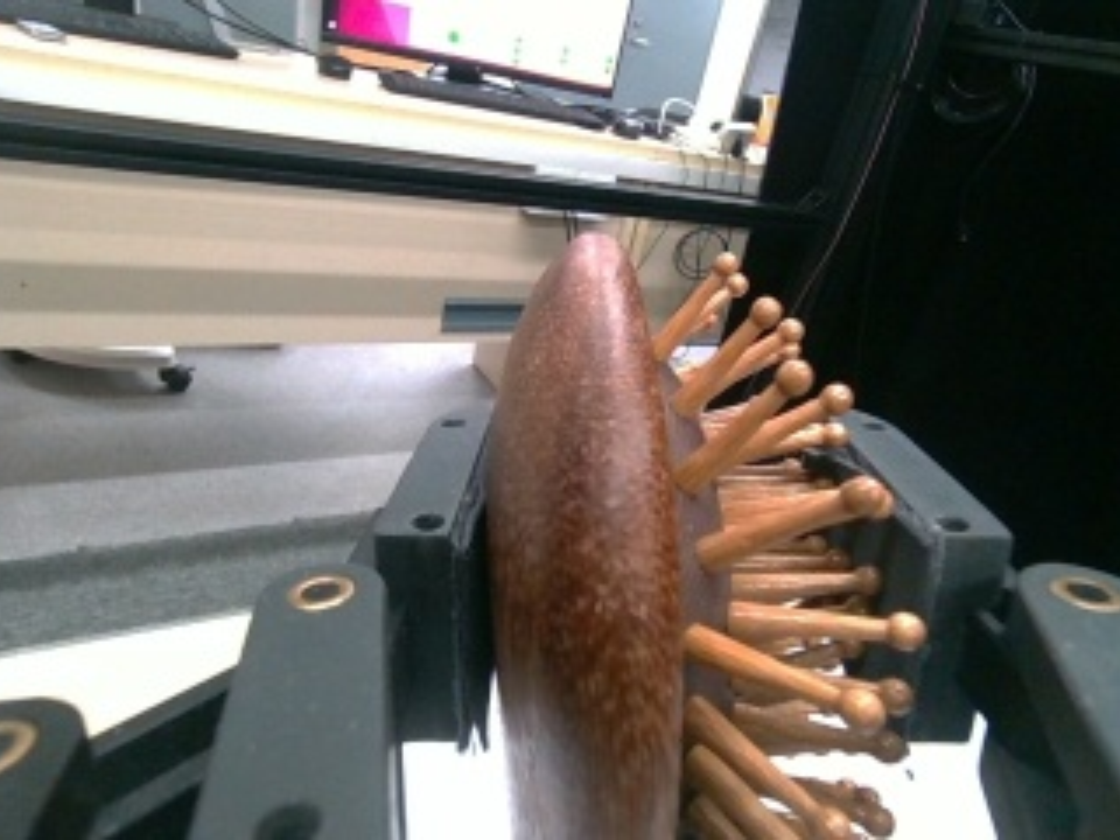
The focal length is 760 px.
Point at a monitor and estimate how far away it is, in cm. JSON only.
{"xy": [547, 43], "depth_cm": 155.3}
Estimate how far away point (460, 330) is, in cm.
145.8
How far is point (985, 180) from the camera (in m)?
1.283
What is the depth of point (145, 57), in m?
1.080
